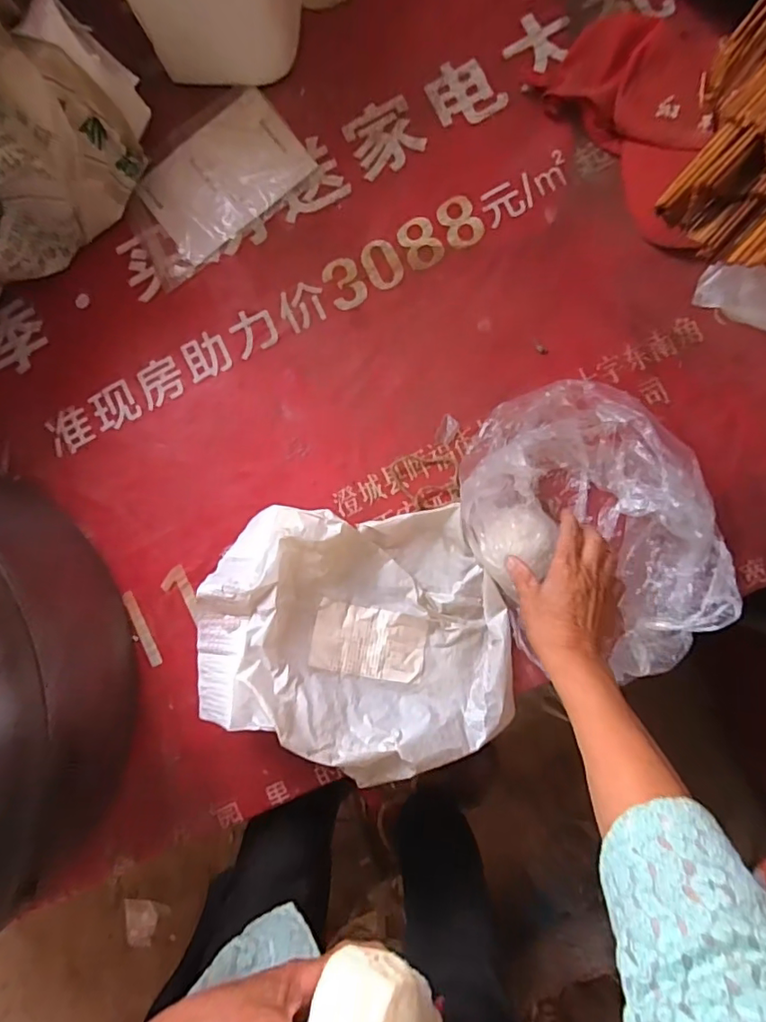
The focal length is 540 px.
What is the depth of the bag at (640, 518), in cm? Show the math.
Endpoints: (505, 402), (683, 659)
Actual size ≈ 32.0 cm
Apparent size = sqrt((683 - 505)^2 + (659 - 402)^2) = 313 px
Distance from the camera = focal length * actual size / apparent size = 540 * 32.0 / 313 = 55.2 cm
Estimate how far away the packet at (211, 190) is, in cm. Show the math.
Endpoints: (140, 242), (287, 123)
Actual size ≈ 22.8 cm
Apparent size = sqrt((287 - 140)^2 + (242 - 123)^2) = 189 px
Distance from the camera = focal length * actual size / apparent size = 540 * 22.8 / 189 = 65.1 cm
